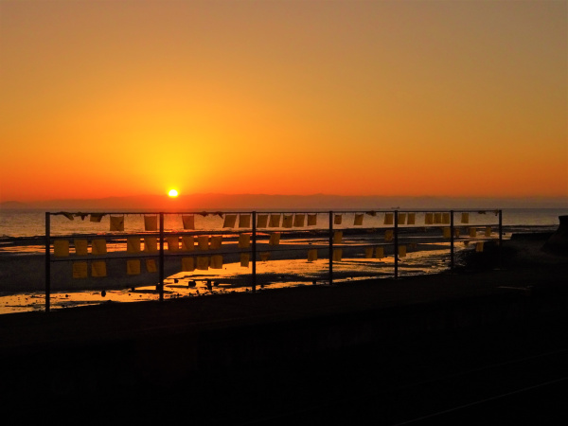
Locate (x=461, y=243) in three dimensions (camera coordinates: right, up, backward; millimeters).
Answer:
(17144, -2972, -63875)

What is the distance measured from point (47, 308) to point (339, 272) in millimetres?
21124

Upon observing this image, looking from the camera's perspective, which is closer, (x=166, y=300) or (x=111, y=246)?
(x=166, y=300)

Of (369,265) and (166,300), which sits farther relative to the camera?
(369,265)

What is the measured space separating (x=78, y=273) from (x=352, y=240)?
53.0m

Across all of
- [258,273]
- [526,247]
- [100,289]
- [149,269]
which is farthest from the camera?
[526,247]

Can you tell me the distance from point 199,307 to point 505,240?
49.9 m

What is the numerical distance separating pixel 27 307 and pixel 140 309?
423 inches

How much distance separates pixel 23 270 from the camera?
3409 cm

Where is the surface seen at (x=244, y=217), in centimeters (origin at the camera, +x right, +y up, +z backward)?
(-91, -10, -1530)

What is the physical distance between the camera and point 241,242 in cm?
1457

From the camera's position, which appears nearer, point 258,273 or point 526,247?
point 258,273

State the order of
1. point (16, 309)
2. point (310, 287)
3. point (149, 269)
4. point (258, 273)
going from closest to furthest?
point (149, 269), point (310, 287), point (16, 309), point (258, 273)

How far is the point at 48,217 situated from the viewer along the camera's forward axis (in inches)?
464

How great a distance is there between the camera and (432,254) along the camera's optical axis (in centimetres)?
4484

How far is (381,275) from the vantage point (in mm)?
29734

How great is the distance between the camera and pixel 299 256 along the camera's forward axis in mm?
42906

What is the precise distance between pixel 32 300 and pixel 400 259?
22.9m

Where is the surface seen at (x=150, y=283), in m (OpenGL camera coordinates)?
(-5.52, -2.93, -27.45)

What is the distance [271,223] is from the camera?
15.1m

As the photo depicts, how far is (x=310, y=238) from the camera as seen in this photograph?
6725cm

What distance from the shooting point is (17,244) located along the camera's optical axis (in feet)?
194

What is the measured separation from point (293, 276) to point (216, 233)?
50.6 feet
